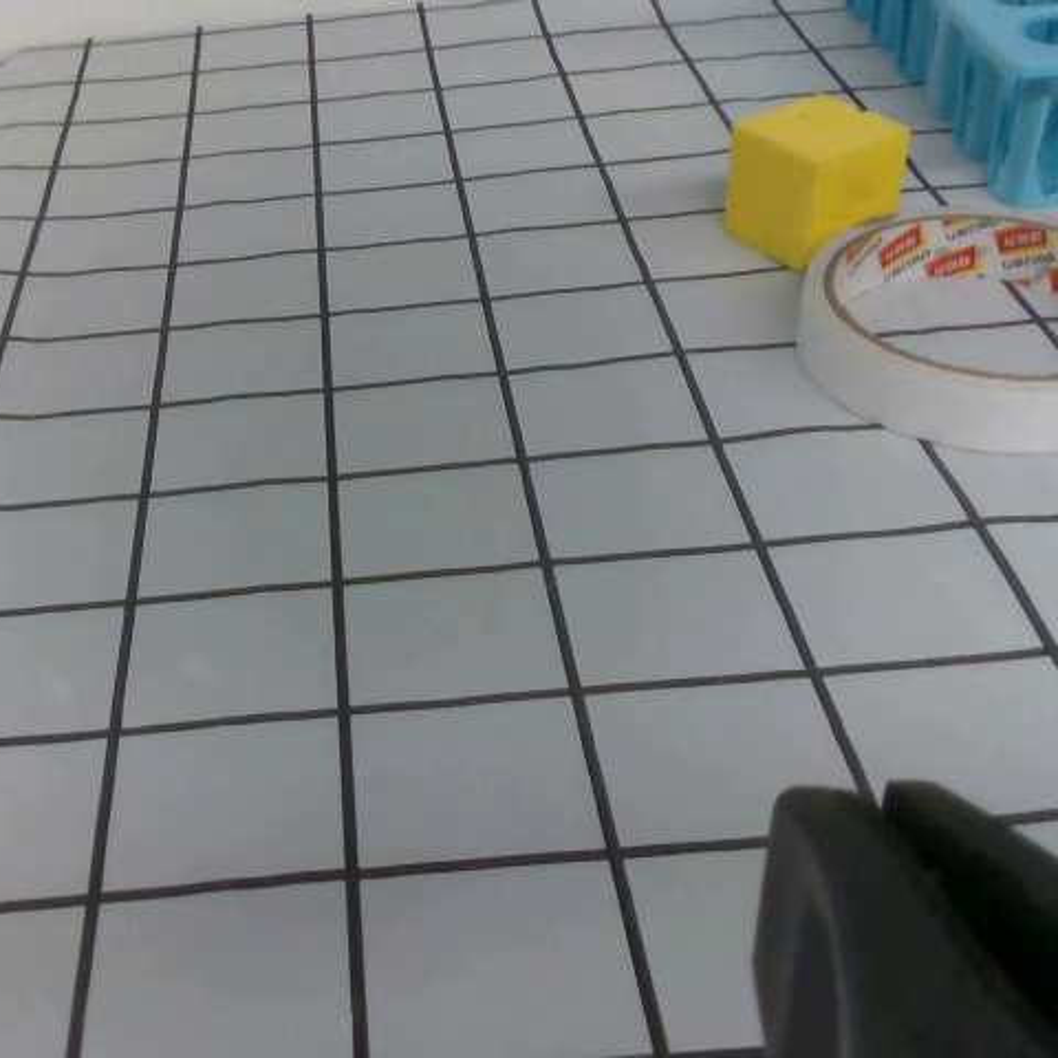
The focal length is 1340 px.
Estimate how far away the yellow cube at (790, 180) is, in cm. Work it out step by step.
Actual span ~ 4.9 cm
Opposite edges: (727, 174), (898, 192)
Apparent span = sqrt((898 - 727)**2 + (192 - 174)**2) = 172 px
Depth = focal length * actual span / apparent span = 1340 * 4.9 / 172 = 38.2 cm
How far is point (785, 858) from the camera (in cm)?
10.9
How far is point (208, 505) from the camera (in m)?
0.345
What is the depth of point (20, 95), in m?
0.574
